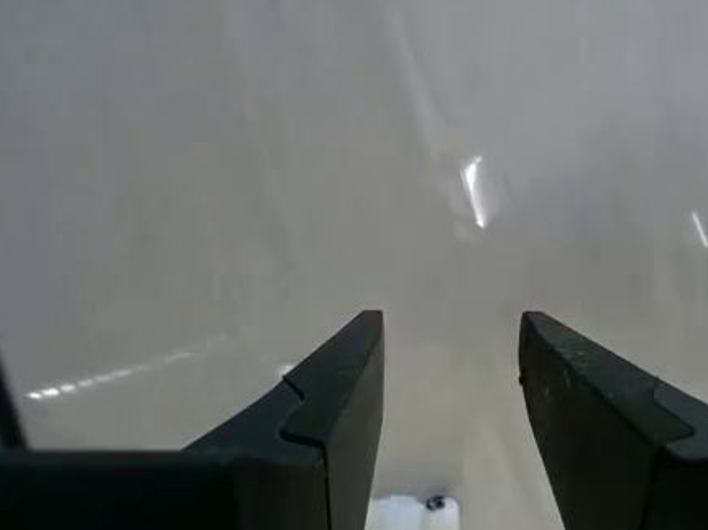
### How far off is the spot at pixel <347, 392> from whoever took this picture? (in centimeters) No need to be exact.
7 centimeters

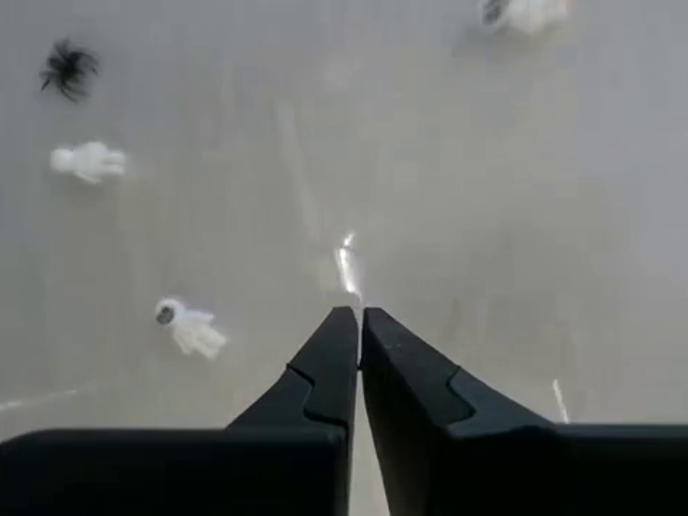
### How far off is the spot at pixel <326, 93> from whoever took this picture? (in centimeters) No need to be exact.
20 centimeters

